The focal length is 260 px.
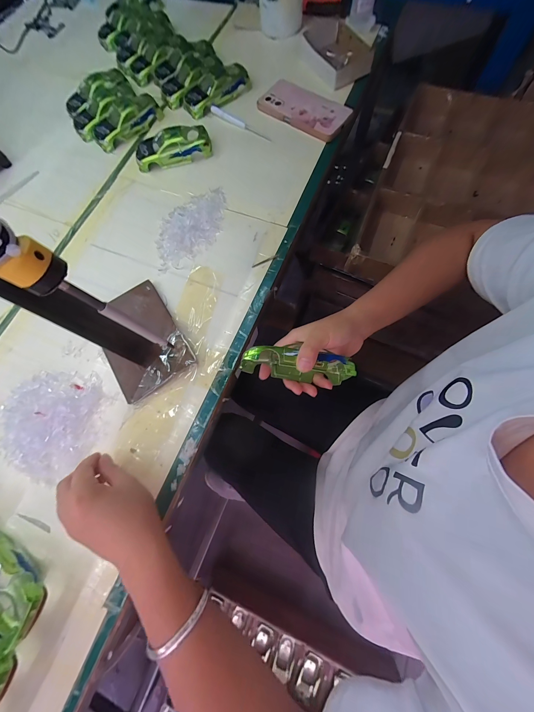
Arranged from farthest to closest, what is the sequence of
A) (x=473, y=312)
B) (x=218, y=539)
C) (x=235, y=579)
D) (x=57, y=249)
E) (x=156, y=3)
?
(x=218, y=539) > (x=235, y=579) > (x=156, y=3) > (x=473, y=312) > (x=57, y=249)

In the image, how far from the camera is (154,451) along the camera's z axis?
31.7cm

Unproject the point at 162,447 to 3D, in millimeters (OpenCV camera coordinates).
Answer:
(-127, 112, 319)

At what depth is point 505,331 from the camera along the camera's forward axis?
24.9 centimetres

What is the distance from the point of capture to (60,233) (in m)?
0.42

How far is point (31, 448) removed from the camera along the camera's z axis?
31.4 cm

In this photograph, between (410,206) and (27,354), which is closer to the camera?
(27,354)

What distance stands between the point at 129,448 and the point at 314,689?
100.1 centimetres

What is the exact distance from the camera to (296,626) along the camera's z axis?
2.619 feet

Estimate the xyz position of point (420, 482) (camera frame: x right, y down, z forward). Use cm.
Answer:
(12.9, 10.6, 22.0)

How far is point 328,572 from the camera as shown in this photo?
1.269 ft

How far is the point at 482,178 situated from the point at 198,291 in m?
0.58

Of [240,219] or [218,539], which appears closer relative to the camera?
[240,219]

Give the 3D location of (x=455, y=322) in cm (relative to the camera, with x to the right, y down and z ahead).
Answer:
(35.7, -6.3, 49.5)

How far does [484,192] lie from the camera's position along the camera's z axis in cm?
49.3

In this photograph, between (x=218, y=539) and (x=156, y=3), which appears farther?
(x=218, y=539)

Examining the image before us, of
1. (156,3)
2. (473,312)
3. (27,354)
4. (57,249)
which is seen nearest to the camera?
(27,354)

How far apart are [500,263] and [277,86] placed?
1.510ft

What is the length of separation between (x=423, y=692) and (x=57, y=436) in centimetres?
39.8

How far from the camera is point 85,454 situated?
317mm

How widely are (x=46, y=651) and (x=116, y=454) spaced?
0.20 metres

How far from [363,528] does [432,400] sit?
152 mm

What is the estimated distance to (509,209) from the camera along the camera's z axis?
0.51 m
